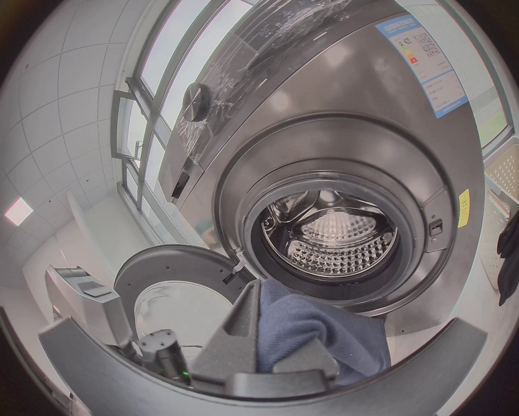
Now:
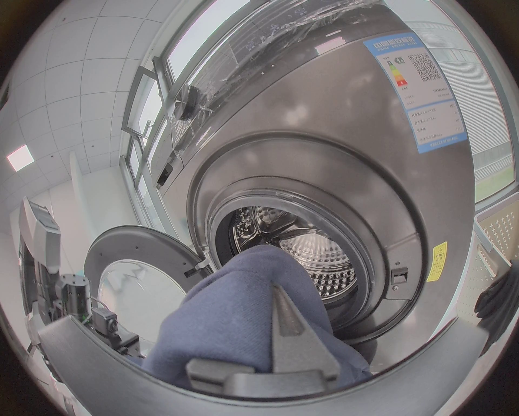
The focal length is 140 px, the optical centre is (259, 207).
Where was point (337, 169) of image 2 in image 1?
[373, 141]
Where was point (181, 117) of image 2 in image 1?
[194, 118]
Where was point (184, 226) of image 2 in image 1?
[212, 233]
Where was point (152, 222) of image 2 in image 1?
[163, 239]
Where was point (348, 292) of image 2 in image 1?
[388, 256]
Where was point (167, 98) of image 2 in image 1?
[150, 114]
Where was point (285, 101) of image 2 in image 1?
[314, 84]
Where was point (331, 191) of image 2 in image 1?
[370, 163]
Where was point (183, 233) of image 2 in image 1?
[210, 240]
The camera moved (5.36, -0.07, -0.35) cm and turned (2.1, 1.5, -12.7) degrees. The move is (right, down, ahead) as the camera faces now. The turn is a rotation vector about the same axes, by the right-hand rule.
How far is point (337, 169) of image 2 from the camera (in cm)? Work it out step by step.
Match in image 1: (373, 141)
Lens distortion: too large to triangulate
Depth by eye ~ 12.4 cm
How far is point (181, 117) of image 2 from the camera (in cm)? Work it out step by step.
Match in image 1: (194, 118)
Lens distortion: too large to triangulate
Depth by eye ~ 17.9 cm
